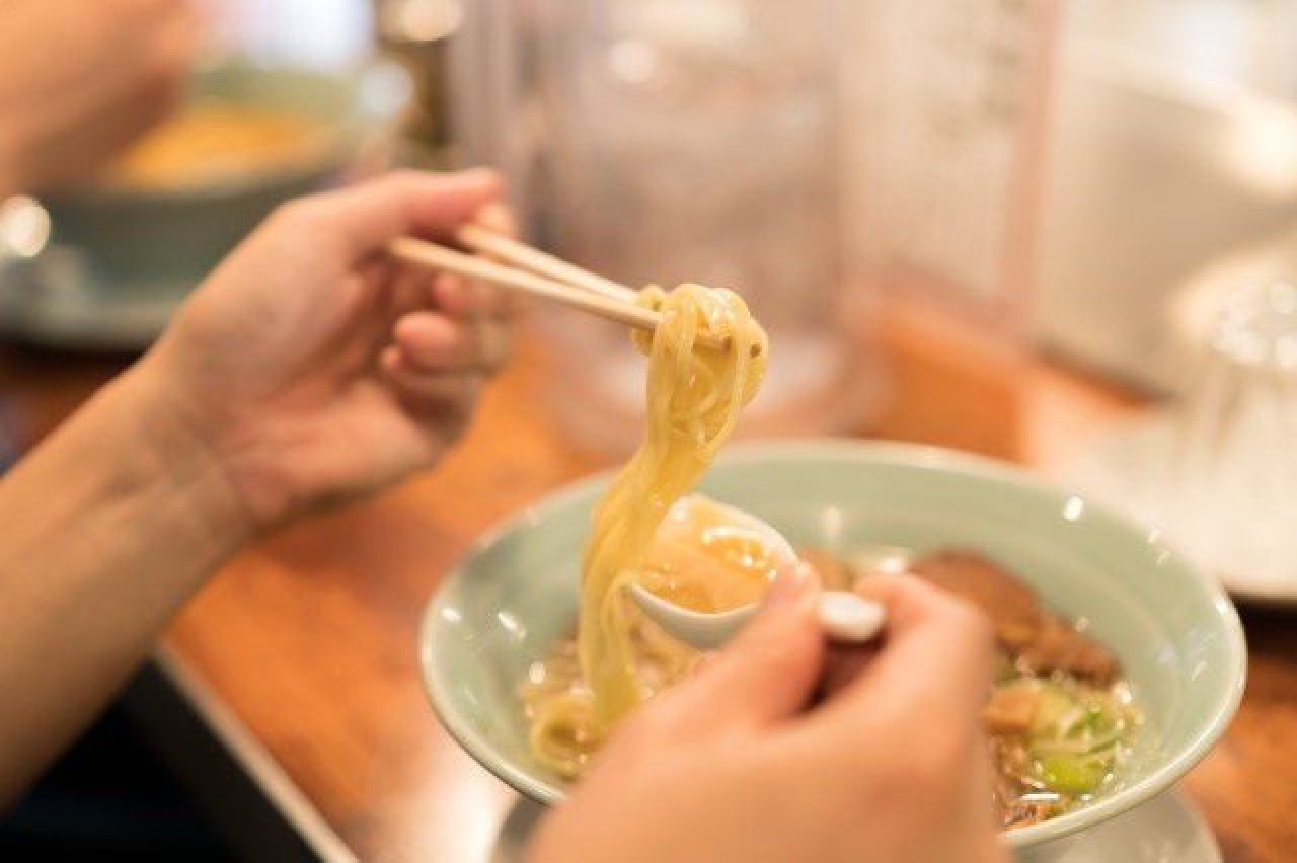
Say the depth of the white ceramic spoon at (x=726, y=624). Report lengths in inches. Roughly is fine.
Answer: Approximately 24 inches
Say the depth of pixel (x=1279, y=608). Report lengths in inches. Roughly is fine.
Answer: Approximately 28 inches
Say the depth of pixel (x=1281, y=422). Report lengths in inches. Roughly is fine.
Answer: Approximately 30 inches
Say the depth of pixel (x=323, y=400). Report lengths in inches. Roughly is fine.
Answer: Approximately 30 inches
Say the depth of pixel (x=692, y=154). Report lengths in inches. Roughly is fine.
Answer: Approximately 34 inches
